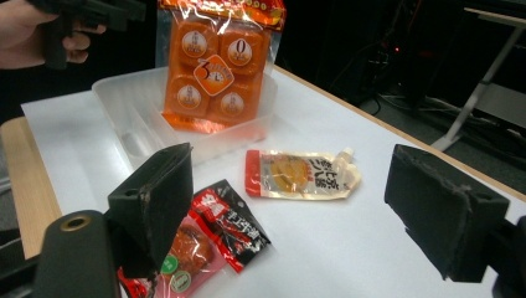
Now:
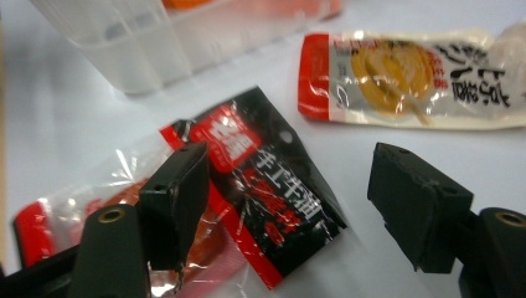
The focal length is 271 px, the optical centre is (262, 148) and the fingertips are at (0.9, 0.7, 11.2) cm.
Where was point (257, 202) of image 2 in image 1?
[230, 234]
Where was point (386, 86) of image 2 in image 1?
[286, 179]
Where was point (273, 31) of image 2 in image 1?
[229, 147]
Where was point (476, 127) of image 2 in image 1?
[325, 198]
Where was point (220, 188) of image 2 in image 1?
[210, 229]
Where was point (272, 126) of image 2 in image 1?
[233, 199]
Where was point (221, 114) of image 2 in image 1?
[207, 193]
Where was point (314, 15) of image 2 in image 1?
[251, 139]
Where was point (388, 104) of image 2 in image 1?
[288, 188]
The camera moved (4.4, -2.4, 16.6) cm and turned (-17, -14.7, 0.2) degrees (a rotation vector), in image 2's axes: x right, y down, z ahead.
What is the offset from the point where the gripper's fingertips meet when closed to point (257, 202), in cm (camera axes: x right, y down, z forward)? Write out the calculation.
In image 1: (230, 234)
Lens distortion: small
Without the rotation = (230, 234) rotated by (17, 14.7, -0.2) degrees = (300, 151)
Shift in y = 151 - 202 = -51 px
Pixels from centre = 151 - 148 = 3 px
Depth = (focal length · move down - pixels from centre · move ahead) / shift = (271 · (-2.4) - 3 · 16.6) / (-51) = (-650.4 - 49.8) / (-51) = -700.2 / (-51) = 13.7 cm
Right of the camera = (x - centre x) · depth / focal length = (257 - 262) · 13.7 / 271 = -0.3 cm
Down from the camera = (y - centre y) · depth / focal length = (202 - 148) · 13.7 / 271 = 2.7 cm
Offset = (right, down, depth) - fingertips = (-0.3, 2.7, 13.7) - (0.9, 0.7, 11.2) = (-1.2, 2.0, 2.5) cm
Between the fingers? no
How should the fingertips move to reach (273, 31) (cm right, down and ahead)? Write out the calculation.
In image 1: (229, 147)
Lens distortion: small
Without the rotation = (229, 147) rotated by (17, 14.7, -0.2) degrees = (299, 64)
Shift in y = 64 - 31 = 33 px
Pixels from centre = 64 - 148 = -84 px
Depth = (focal length · move down - pixels from centre · move ahead) / shift = (271 · (-2.4) - (-84) · 16.6) / 33 = (-650.4 - (-1394.4)) / 33 = 744 / 33 = 22.5 cm
Right of the camera = (x - centre x) · depth / focal length = (273 - 262) · 22.5 / 271 = 0.9 cm
Down from the camera = (y - centre y) · depth / focal length = (31 - 148) · 22.5 / 271 = -9.7 cm
Offset = (right, down, depth) - fingertips = (0.9, -9.7, 22.5) - (0.9, 0.7, 11.2) = (0.0, -10.4, 11.3) cm
Between the fingers? no
